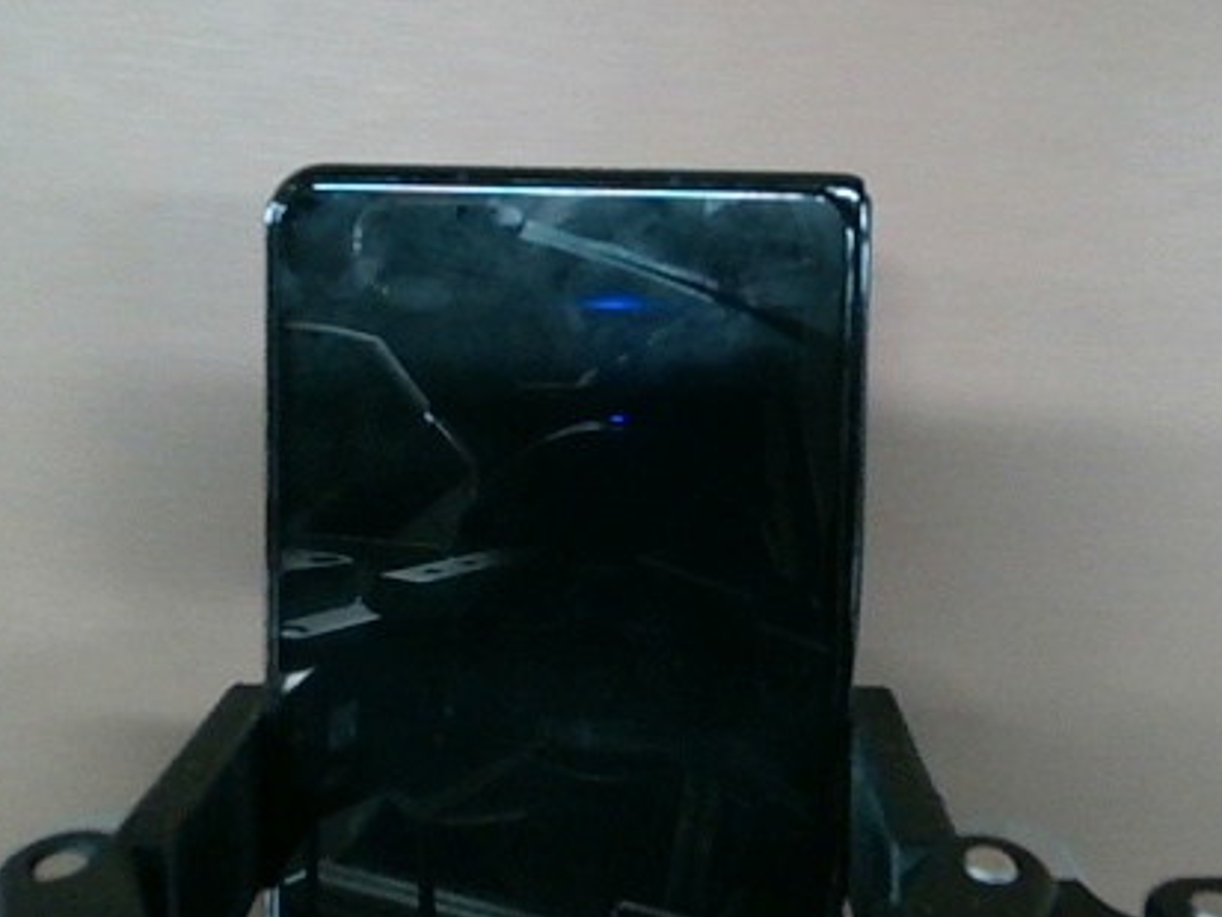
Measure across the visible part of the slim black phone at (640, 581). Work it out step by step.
Physical size ≈ 6.9 cm
Endpoints: (271, 581), (855, 581)
Apparent size = 855 - 271 = 584 px
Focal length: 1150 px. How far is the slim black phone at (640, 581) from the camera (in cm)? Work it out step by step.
Distance from the camera = focal length · physical size / apparent size = 1150 · 6.9 / 584 = 13.6 cm
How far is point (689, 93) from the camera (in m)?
0.177
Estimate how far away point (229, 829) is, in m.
0.135
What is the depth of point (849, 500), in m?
0.132
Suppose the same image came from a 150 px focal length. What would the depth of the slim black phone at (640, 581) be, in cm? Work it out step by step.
Distance from the camera = focal length · physical size / apparent size = 150 · 6.9 / 584 = 1.8 cm
